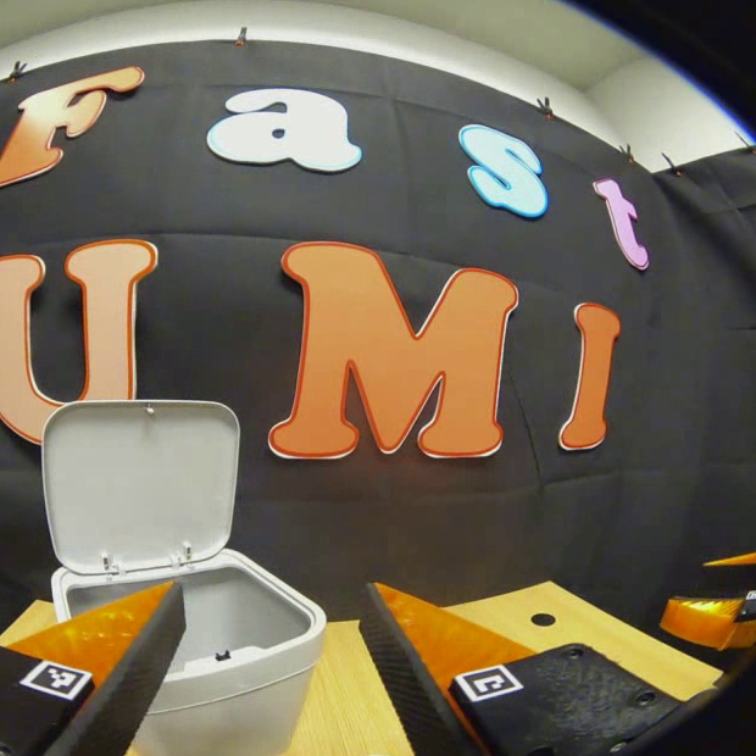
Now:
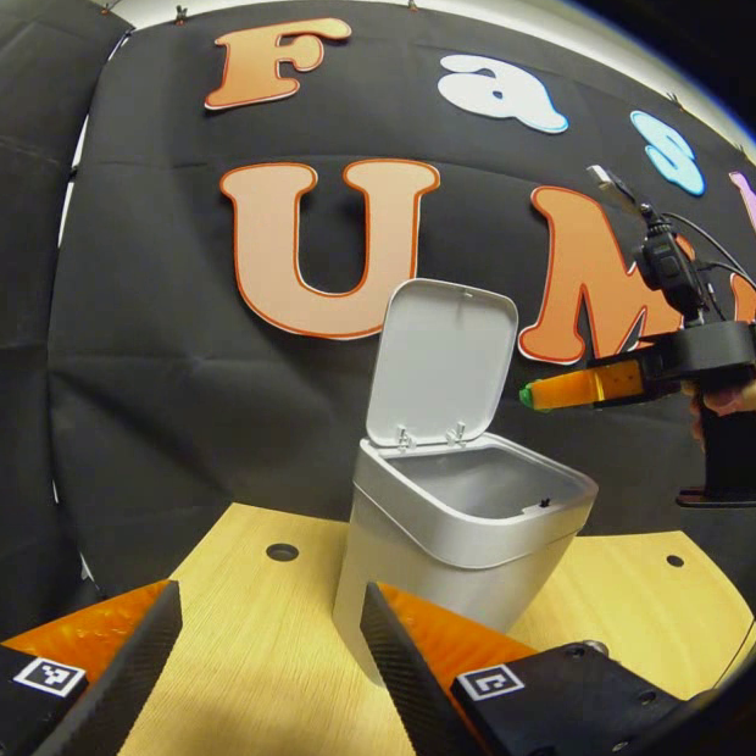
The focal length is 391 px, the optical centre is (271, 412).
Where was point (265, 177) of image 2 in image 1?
[2, 272]
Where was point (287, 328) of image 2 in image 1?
[29, 438]
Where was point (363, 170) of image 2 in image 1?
[84, 257]
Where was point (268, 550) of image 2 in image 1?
hidden
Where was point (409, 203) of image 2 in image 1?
[123, 292]
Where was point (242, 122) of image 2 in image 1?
[4, 204]
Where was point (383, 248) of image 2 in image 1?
[100, 348]
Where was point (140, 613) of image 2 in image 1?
on the gripper
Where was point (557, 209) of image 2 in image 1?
[315, 270]
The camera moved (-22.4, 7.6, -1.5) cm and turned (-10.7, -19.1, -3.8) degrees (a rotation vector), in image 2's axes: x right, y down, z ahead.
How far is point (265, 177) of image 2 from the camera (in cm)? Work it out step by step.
Match in image 1: (2, 272)
Lens distortion: too large to triangulate
Depth by eye ≈ 55.5 cm
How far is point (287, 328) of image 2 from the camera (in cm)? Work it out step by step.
Match in image 1: (29, 438)
Lens distortion: too large to triangulate
Depth by eye ≈ 65.3 cm
